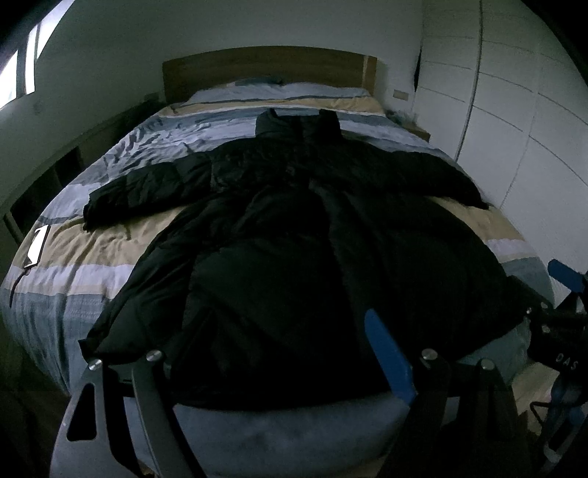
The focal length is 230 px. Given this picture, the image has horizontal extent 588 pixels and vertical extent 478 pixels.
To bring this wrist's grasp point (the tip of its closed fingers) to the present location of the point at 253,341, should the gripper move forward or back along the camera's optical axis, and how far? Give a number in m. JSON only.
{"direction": "forward", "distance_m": 0.049}

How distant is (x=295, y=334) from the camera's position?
0.186 metres

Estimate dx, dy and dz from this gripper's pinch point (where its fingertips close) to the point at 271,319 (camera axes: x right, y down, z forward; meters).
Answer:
(-0.018, 0.029, 0.062)

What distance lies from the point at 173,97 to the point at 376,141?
5.852 feet

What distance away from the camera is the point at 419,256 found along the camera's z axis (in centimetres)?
25.8

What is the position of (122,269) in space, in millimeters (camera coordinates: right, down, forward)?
(-296, 38, 314)

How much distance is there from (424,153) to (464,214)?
24.1 centimetres

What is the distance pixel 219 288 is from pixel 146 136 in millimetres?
1126

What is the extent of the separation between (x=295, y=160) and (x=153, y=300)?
47.7cm

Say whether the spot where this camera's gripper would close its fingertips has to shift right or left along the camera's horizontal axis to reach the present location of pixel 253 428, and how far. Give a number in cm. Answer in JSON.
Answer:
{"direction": "left", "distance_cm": 3.5}

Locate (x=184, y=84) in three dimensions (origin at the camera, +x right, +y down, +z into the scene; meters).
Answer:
(-0.924, -1.410, 1.400)

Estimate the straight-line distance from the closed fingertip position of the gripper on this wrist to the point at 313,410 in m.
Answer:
0.129

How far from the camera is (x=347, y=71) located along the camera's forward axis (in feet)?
4.766

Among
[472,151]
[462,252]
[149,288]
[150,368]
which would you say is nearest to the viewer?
[150,368]

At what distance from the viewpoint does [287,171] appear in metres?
0.447

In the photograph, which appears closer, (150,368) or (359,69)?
(150,368)

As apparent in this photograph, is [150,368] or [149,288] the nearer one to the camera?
[150,368]

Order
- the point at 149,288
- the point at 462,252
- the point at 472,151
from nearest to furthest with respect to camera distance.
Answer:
the point at 149,288, the point at 462,252, the point at 472,151

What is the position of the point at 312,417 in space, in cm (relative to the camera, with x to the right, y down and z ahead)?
(1.9, 15.9, 16.8)

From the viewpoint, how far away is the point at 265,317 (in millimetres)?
195

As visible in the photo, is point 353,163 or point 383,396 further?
point 353,163

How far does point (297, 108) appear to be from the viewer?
1.220m

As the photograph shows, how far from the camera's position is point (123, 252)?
0.343 meters

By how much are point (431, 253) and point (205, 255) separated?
29.0 cm

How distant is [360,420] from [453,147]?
76.53 inches

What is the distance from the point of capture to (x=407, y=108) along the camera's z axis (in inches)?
68.25

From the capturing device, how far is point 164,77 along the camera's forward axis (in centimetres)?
131.0
